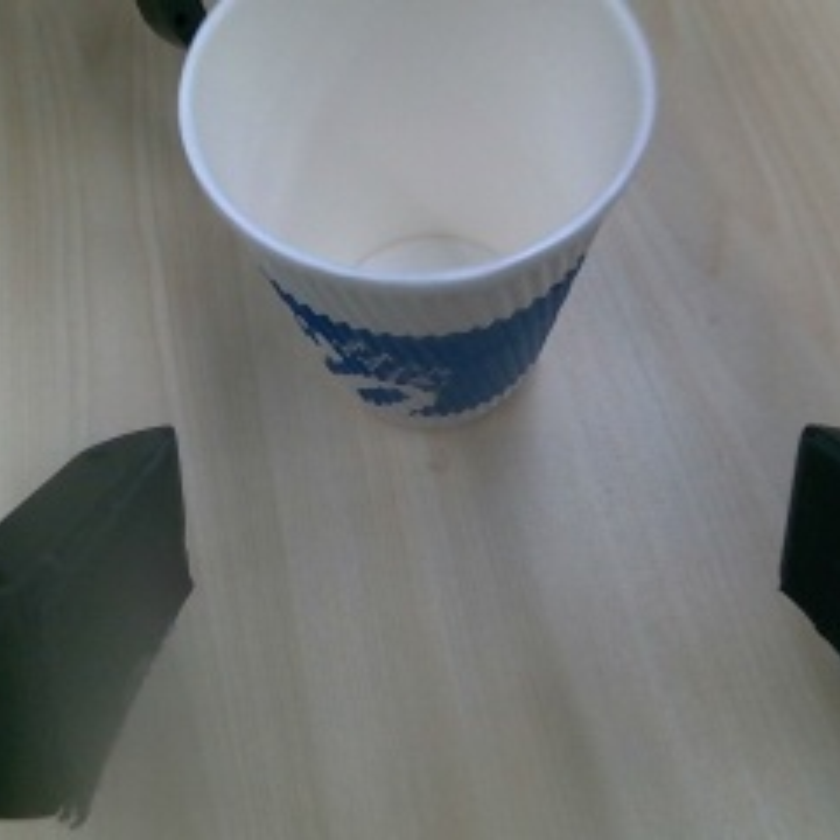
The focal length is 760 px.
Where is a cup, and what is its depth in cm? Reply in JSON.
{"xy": [421, 194], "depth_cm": 20.3}
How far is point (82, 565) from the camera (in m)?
0.069
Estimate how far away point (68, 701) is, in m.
0.066
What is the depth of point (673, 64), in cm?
24.0
